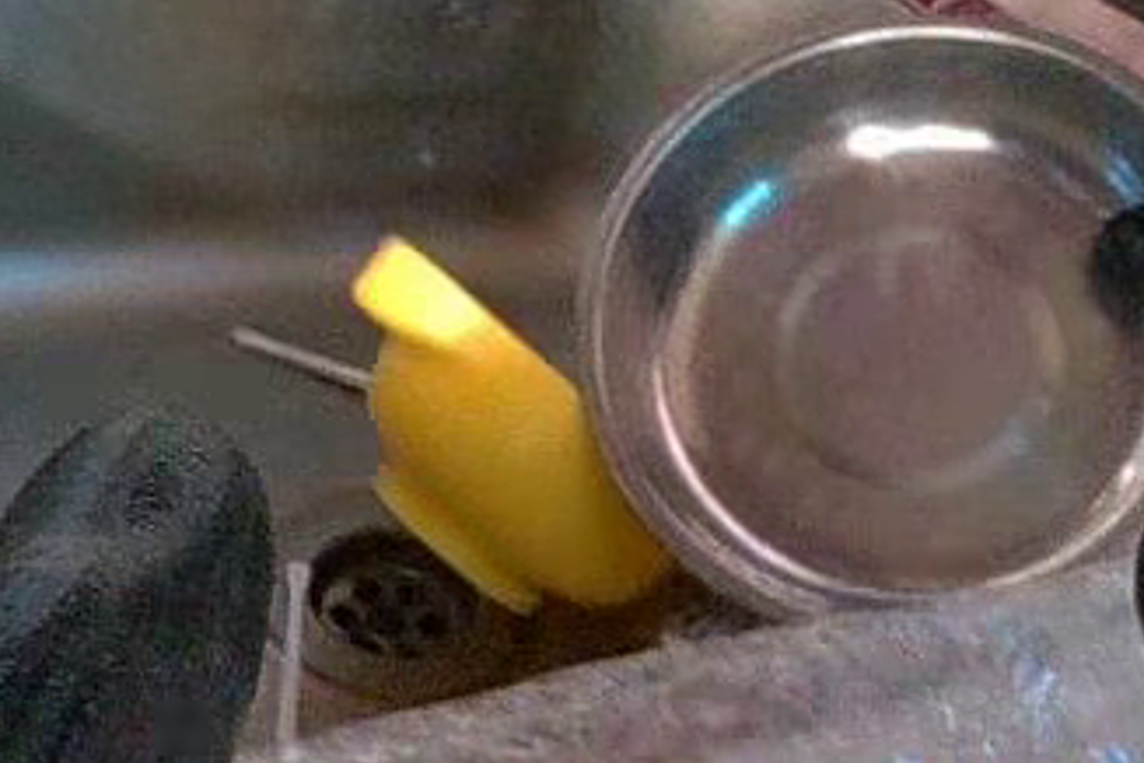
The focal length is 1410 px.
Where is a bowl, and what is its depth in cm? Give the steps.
Pixel: (900, 320)
Endpoints: (584, 364), (1088, 280)
Size in the image = √((1088 − 584)² + (364 − 280)²) = 511 px
Real size ≈ 12.7 cm
Distance = focal length × real size / size in the image = 1410 × 12.7 / 511 = 35.0 cm
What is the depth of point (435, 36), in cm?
45.8
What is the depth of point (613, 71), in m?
0.497
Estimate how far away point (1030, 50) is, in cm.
34.3
